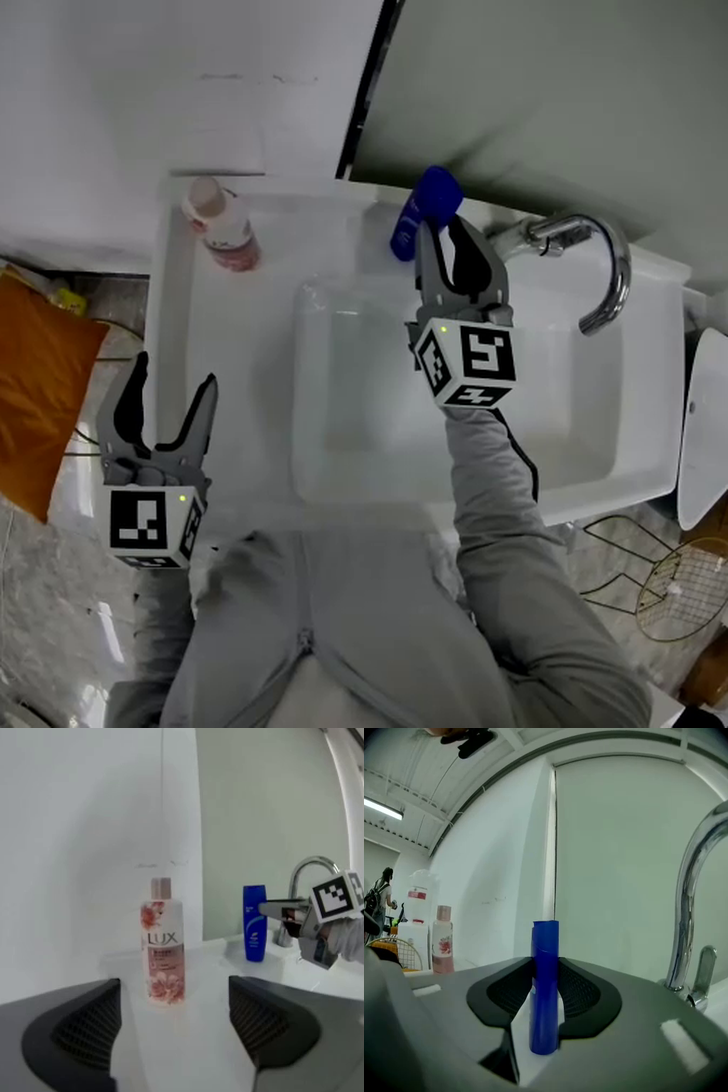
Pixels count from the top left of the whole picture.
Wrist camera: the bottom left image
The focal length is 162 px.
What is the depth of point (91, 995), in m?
0.065
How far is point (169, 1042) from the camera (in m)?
0.185
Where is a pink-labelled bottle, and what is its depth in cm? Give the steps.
Position in the image: (162, 943)
Opposite edges: (141, 941), (182, 939)
Size in the image = √((182 − 141)² + (941 − 939)²) = 41 px
True size ≈ 6.4 cm
Distance = focal length × true size / size in the image = 162 × 6.4 / 41 = 25.3 cm
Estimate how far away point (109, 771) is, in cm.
29.7
